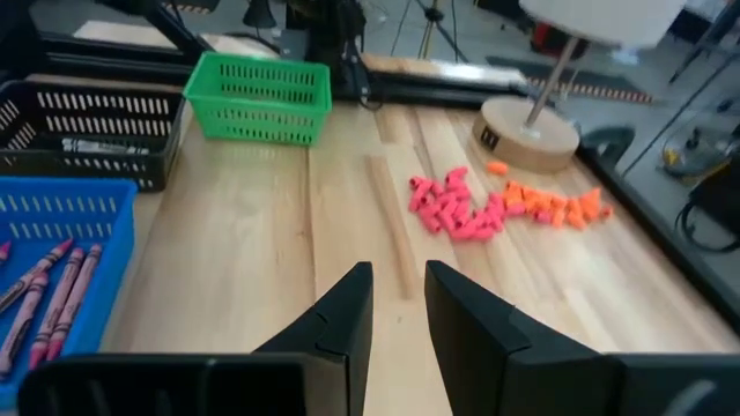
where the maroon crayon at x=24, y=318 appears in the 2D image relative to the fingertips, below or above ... below
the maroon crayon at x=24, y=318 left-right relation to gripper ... left
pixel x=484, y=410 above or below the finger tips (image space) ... below
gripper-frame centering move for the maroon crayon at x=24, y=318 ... 234mm left; 95mm down
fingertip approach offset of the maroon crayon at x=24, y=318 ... 105mm
